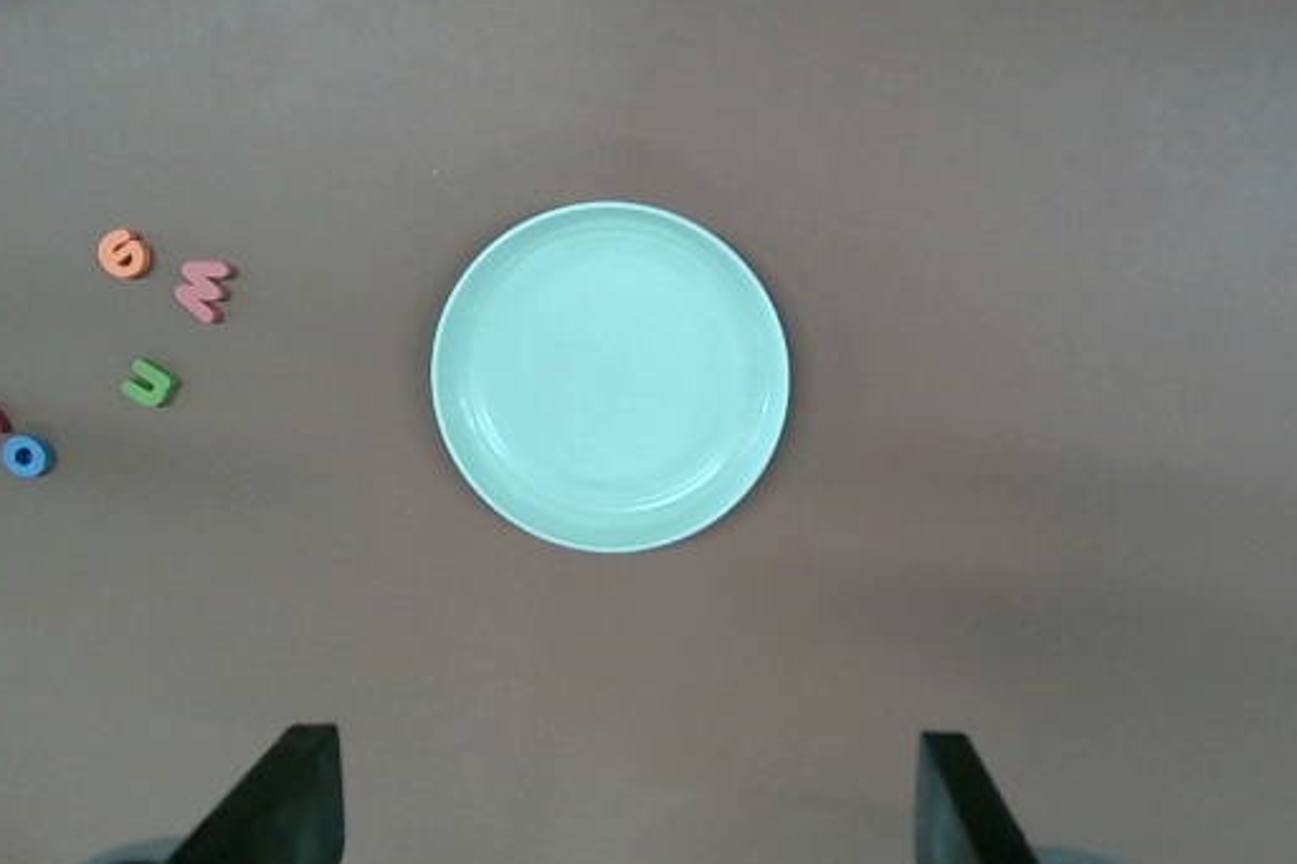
<question>will need to grip the green plate, how wide is it
Use cm. Roughly is fine. Spell it out.</question>
<answer>twenty centimetres</answer>
<question>How far from the camera would you say the green plate is? Use cm. Roughly is fine. Spell it out.</question>
<answer>fifty-six centimetres</answer>
